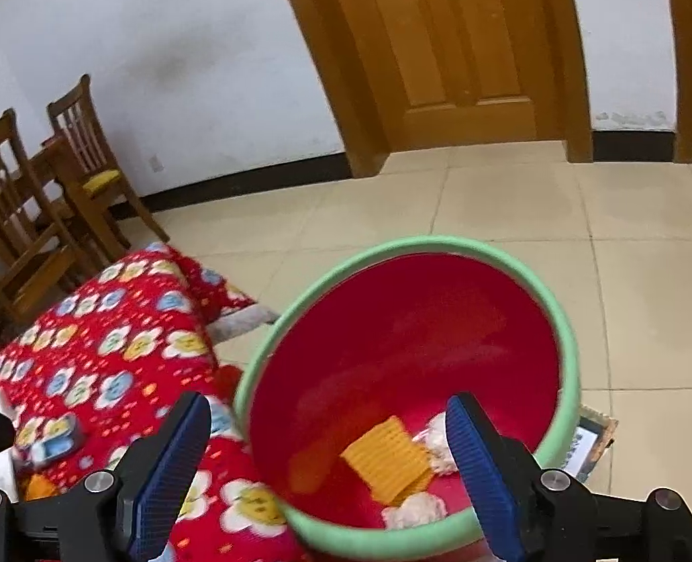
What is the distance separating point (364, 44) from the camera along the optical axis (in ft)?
4.904

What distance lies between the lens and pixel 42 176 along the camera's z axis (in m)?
1.146

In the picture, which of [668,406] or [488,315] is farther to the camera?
[668,406]

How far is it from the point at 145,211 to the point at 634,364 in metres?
1.947

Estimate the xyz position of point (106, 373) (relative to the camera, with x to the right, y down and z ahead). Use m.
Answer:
(-0.202, 0.078, 0.303)

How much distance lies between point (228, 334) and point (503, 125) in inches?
56.84

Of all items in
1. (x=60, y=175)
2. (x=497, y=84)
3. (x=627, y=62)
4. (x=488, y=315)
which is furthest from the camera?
(x=497, y=84)

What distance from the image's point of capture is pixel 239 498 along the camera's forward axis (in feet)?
0.604

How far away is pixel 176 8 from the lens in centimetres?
136.9

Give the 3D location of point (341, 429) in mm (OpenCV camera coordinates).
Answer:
(-4, 153, 410)

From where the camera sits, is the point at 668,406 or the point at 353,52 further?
the point at 353,52

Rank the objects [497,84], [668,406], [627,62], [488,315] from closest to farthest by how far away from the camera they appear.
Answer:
[488,315] < [668,406] < [627,62] < [497,84]

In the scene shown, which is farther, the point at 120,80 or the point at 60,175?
the point at 120,80

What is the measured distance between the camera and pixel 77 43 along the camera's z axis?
1.585 m

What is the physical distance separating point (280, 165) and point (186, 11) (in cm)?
83.1

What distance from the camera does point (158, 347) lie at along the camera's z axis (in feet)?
0.996

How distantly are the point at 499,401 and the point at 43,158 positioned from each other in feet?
5.033

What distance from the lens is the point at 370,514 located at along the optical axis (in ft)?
1.247

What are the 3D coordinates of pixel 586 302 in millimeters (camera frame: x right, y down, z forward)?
(575, 48, 874)

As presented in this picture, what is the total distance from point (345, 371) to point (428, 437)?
11.9cm

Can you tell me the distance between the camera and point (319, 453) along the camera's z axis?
0.377 meters

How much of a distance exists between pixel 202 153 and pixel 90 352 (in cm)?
177.8

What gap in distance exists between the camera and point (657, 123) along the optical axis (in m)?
1.092
